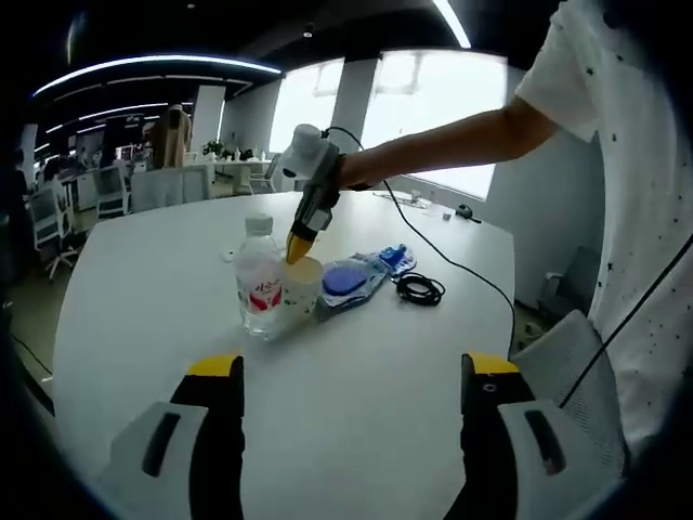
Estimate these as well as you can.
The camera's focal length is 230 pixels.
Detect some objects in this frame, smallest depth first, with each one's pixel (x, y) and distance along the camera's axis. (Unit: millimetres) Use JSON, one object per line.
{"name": "clear plastic bottle", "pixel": [257, 264], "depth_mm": 243}
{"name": "white paper cup", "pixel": [301, 280], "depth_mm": 306}
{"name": "blue plastic package", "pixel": [350, 283], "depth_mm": 456}
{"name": "coiled black cable", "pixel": [413, 287], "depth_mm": 514}
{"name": "gray mesh chair", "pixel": [196, 179], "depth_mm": 902}
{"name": "green potted plant", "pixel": [216, 147], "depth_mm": 2756}
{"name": "gray mesh chair", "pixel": [263, 184], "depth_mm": 2848}
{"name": "gray mesh chair", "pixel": [246, 172], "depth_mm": 3339}

